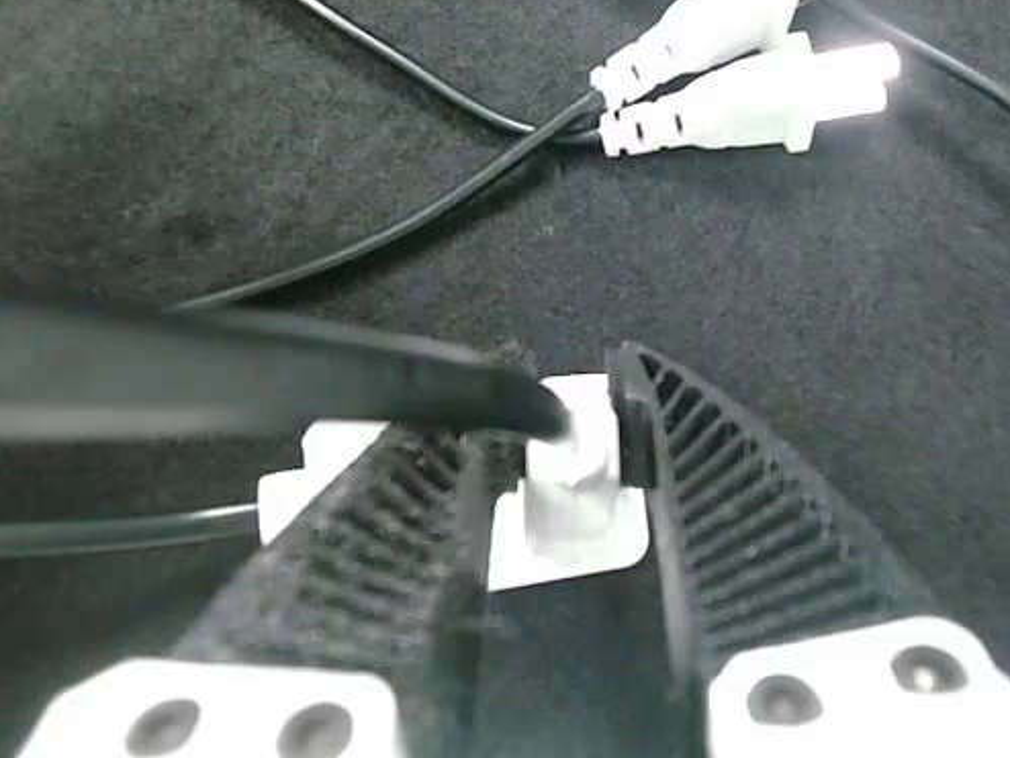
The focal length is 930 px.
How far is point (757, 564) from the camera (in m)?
0.091
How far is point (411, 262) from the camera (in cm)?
16.2
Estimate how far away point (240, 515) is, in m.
0.150
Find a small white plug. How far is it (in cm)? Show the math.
Location: (767, 99)
Edge pixels: (666, 149), (894, 51)
Size in the image = √((894 - 666)² + (149 - 51)²) = 248 px
Real size ≈ 4.3 cm
Depth = focal length × real size / size in the image = 930 × 4.3 / 248 = 16.1 cm
